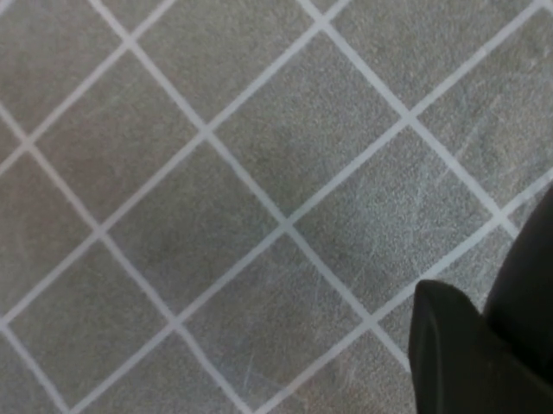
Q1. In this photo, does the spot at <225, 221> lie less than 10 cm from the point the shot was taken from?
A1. No.

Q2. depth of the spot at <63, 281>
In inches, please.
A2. Approximately 9.9 in.

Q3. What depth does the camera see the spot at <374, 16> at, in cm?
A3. It's about 22.4 cm away.

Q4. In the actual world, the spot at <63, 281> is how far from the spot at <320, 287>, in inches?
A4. Close to 4.9 in.

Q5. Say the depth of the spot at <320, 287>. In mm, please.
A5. The spot at <320, 287> sits about 226 mm away.

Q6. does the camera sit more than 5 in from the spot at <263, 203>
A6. Yes.

